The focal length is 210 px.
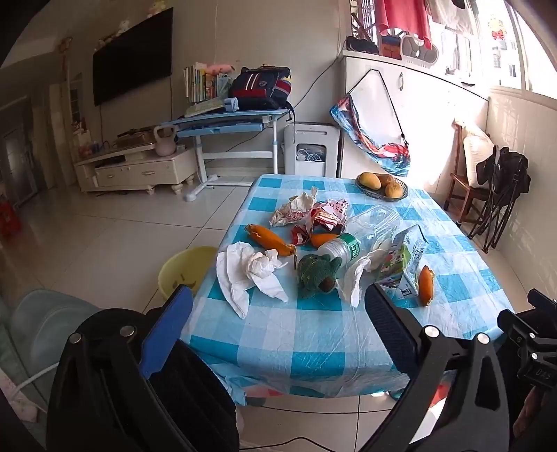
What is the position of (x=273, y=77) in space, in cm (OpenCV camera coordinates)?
(-2.5, -87.1, 104.3)

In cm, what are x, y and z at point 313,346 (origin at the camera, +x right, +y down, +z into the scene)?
(4.0, 13.2, 20.7)

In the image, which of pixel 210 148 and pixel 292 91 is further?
pixel 210 148

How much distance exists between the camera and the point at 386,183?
0.535 meters

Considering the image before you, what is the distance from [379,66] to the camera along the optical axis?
0.968 m

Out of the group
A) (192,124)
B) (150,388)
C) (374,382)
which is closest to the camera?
(150,388)

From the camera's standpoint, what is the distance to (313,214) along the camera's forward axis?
354mm

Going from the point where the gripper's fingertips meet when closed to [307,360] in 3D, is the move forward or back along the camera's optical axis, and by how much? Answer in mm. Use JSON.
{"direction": "forward", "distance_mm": 63}

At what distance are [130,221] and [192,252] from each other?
38.80 inches

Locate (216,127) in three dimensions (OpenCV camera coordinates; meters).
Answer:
(-0.367, -0.589, 1.159)

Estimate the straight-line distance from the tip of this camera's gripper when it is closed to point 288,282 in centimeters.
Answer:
16.8

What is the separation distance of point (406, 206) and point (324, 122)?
122.8 cm

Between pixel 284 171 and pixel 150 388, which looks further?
pixel 284 171

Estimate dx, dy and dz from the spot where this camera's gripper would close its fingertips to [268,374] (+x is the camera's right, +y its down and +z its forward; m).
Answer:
(-0.010, 0.135, 0.071)

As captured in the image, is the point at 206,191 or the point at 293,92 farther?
the point at 206,191

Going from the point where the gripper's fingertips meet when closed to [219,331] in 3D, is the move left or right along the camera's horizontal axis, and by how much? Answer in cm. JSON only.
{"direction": "left", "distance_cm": 6.6}

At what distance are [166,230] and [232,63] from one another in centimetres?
132.4

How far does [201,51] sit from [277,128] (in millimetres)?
968

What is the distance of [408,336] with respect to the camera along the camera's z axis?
0.062 m

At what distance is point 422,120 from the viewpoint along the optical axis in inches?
42.94

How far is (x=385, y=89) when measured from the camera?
1.044 metres

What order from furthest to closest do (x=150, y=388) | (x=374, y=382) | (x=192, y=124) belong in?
(x=192, y=124) → (x=374, y=382) → (x=150, y=388)

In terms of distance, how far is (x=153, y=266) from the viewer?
0.900 m

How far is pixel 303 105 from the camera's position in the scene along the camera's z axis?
1421 millimetres

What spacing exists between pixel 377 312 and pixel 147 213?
5.151ft

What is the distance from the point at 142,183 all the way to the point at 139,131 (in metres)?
0.459

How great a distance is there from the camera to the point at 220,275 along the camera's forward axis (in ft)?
0.955
